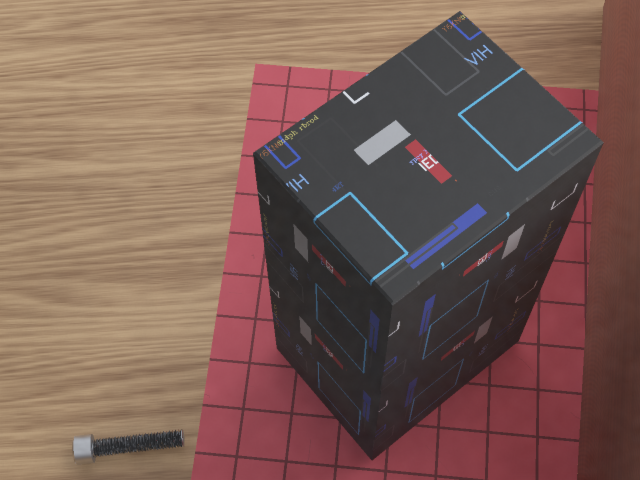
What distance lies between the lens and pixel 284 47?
1.873 ft

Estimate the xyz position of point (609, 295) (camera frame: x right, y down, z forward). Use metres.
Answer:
(0.121, 0.023, 0.452)

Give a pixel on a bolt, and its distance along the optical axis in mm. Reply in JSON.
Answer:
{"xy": [123, 444], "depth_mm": 467}

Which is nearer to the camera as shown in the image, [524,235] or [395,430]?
[524,235]

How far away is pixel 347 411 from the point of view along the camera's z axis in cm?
45.1

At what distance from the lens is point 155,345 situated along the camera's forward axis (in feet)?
1.63

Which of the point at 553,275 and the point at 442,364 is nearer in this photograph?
the point at 442,364

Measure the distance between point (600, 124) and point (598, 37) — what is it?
0.06 m

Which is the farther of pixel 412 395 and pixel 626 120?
pixel 626 120

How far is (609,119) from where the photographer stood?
1.679 feet

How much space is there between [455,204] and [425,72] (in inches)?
1.94

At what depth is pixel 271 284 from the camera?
1.400 feet

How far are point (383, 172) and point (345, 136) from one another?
0.02 m

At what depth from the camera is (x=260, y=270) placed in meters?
0.51

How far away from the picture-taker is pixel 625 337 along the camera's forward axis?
1.344 ft

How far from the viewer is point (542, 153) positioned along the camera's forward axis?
33.9cm

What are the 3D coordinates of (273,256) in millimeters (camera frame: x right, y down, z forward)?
(-17, 6, 398)

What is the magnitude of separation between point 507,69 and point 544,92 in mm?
14
